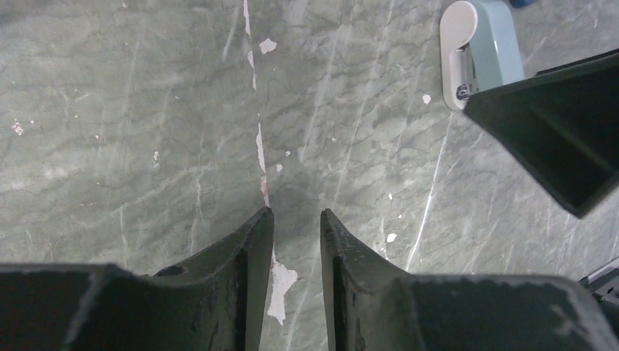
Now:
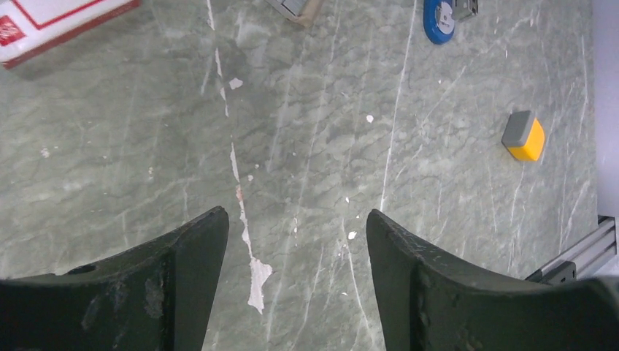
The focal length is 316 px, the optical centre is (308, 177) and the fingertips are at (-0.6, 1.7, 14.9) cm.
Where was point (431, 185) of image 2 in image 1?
[486, 181]
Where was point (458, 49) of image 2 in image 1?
[540, 14]
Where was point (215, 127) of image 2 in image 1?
[239, 102]
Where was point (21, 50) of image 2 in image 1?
out of view
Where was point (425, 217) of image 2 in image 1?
[475, 218]
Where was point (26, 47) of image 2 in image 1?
out of view
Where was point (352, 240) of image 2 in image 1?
[391, 244]
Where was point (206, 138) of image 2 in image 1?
[227, 116]
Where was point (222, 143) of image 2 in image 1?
[246, 123]
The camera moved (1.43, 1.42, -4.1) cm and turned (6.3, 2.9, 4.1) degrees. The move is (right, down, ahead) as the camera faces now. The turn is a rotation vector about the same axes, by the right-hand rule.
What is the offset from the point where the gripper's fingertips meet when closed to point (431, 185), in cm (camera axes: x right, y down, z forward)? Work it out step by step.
In image 1: (486, 181)
Lens distortion: small
Corrected for the turn = (486, 181) rotated by (-6.3, -2.9, -4.1) degrees = (467, 203)
Disparity in x = 467 - 431 = 36 px
Pixels from centre = 467 - 308 = 159 px
Depth = (focal length * move right - pixels from centre * move ahead) / disparity = (316 * 1.43 - 159 * (-4.1)) / 36 = (451.88 - (-651.9)) / 36 = 1103.78 / 36 = 30.7 cm
Right of the camera = (x - centre x) * depth / focal length = (431 - 308) * 30.7 / 316 = 11.9 cm
Down from the camera = (y - centre y) * depth / focal length = (185 - 177) * 30.7 / 316 = 0.8 cm
Offset = (right, down, depth) - fingertips = (11.9, 0.8, 30.7) - (-0.6, 1.7, 14.9) = (12.5, -0.9, 15.8) cm
Between the fingers? no
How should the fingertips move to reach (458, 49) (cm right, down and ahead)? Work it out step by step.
In image 1: (540, 14)
Lens distortion: small
Corrected for the turn = (540, 14) rotated by (-6.3, -2.9, -4.1) degrees = (496, 46)
Disparity in x = 496 - 458 = 38 px
Pixels from centre = 496 - 308 = 188 px
Depth = (focal length * move right - pixels from centre * move ahead) / disparity = (316 * 1.43 - 188 * (-4.1)) / 38 = (451.88 - (-770.8)) / 38 = 1222.68 / 38 = 32.2 cm
Right of the camera ~ 15.4 cm
Down from the camera ~ -13.1 cm
Offset = (right, down, depth) - fingertips = (15.4, -13.1, 32.2) - (-0.6, 1.7, 14.9) = (16.0, -14.8, 17.3) cm
Between the fingers? no
